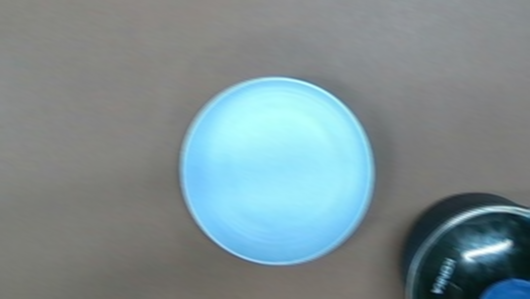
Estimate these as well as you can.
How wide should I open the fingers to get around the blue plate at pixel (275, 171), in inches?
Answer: 7.9 inches
